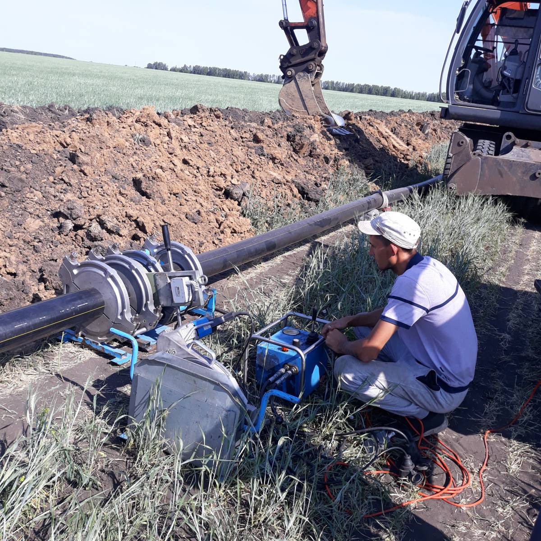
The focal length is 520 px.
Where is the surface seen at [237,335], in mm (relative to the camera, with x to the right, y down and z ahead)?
(-236, 465, 3742)

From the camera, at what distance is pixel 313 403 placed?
9.93 feet

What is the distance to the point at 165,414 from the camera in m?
2.47

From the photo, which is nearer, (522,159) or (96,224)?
(96,224)

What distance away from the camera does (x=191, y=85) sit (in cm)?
3133

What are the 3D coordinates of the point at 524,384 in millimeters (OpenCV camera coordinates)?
(1805, 811, 3721)

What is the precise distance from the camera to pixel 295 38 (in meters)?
9.93

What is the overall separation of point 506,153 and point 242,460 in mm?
7242

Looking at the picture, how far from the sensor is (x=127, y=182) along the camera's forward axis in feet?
18.3

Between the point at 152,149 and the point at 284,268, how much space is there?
2.23 meters

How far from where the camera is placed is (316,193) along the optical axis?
24.3 ft

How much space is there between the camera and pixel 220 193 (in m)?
6.40

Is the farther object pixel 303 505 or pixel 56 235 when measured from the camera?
pixel 56 235

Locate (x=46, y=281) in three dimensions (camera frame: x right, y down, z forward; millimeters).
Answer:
(-1746, 89, 4082)

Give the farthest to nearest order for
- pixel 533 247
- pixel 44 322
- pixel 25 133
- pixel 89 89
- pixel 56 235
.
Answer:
pixel 89 89, pixel 533 247, pixel 25 133, pixel 56 235, pixel 44 322

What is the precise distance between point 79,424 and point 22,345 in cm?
59

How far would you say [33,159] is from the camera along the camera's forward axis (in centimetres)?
517

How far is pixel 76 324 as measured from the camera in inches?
125

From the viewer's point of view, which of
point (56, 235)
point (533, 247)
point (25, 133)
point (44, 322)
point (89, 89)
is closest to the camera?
point (44, 322)

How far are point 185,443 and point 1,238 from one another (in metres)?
2.66

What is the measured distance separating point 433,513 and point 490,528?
0.85 ft

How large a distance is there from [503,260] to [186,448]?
17.1 feet

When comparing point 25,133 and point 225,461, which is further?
point 25,133
